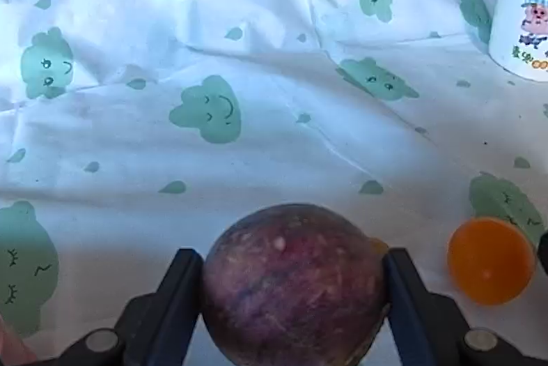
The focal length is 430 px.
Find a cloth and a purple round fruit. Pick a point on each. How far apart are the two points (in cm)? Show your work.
Cloth: pixel (26, 143), depth ~ 22.1 cm
Purple round fruit: pixel (294, 285), depth ~ 9.3 cm
Offset across the image ~ 16.4 cm
Depth offset = 22.1 - 9.3 = 12.8 cm
Total distance = sqrt(offset across the image**2 + depth offset**2) = sqrt(16.4**2 + 12.8**2) = 20.8 cm
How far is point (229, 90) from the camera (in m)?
0.27
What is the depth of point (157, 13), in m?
0.30
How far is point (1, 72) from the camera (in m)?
0.26
